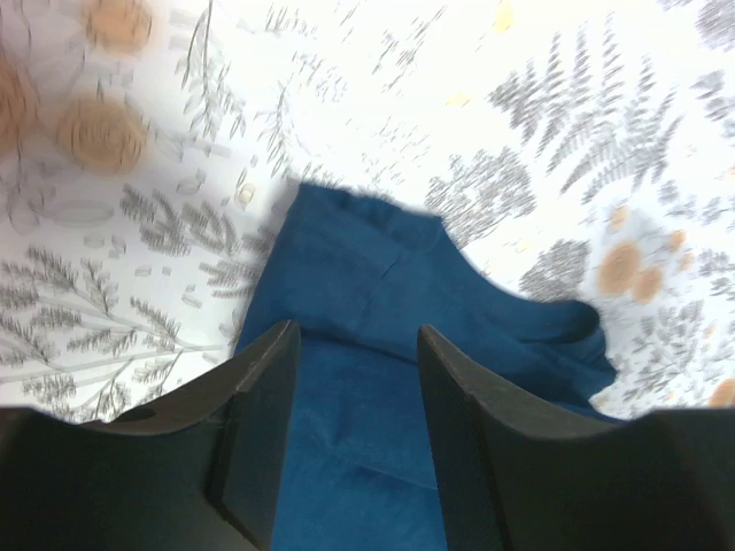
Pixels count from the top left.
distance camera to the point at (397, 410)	23.7 centimetres
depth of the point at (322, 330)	22.1 centimetres
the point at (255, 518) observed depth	9.4 centimetres
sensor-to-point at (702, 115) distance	29.3 centimetres
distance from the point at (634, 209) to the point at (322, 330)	22.7 centimetres
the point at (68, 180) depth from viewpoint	16.5 centimetres
